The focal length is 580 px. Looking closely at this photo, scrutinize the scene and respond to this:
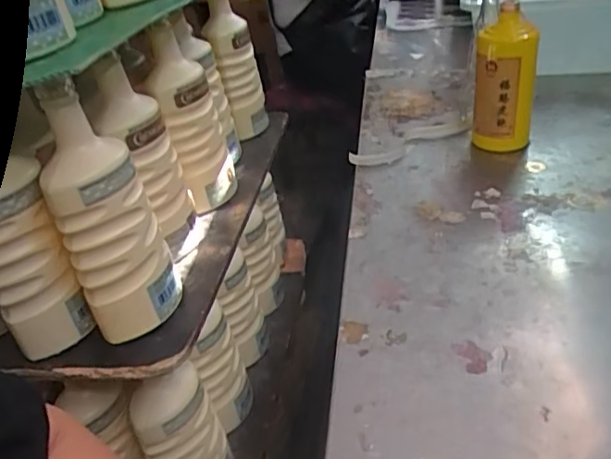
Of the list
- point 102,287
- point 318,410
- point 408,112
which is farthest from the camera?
point 318,410

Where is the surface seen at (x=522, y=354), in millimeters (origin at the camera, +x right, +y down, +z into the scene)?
(194, 112, 517)

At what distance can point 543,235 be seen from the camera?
0.658 meters

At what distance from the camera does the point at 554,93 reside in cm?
94.1

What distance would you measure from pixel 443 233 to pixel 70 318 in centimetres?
40.8

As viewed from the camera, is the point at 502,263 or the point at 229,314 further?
the point at 229,314

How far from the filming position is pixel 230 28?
758 mm

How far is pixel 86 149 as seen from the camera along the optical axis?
0.470 meters

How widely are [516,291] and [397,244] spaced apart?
13.9 cm

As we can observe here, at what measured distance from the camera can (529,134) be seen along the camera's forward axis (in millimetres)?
820

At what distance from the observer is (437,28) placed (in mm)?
1194

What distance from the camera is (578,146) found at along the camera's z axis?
0.806 meters

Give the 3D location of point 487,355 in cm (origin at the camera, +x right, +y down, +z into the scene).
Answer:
(16.3, 11.3, 51.7)

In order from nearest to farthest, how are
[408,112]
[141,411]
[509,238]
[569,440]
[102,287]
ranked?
1. [569,440]
2. [102,287]
3. [141,411]
4. [509,238]
5. [408,112]

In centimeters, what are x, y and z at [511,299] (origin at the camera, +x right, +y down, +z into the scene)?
(20.7, 7.0, 58.0)

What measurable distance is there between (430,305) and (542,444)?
0.554 ft

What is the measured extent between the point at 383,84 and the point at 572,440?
0.683m

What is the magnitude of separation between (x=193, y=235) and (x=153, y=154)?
12.6 cm

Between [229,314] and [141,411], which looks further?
[229,314]

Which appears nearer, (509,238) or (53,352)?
(53,352)

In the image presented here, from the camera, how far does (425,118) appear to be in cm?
90.7

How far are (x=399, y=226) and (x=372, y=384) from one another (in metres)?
0.243

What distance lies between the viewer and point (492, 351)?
1.714 ft
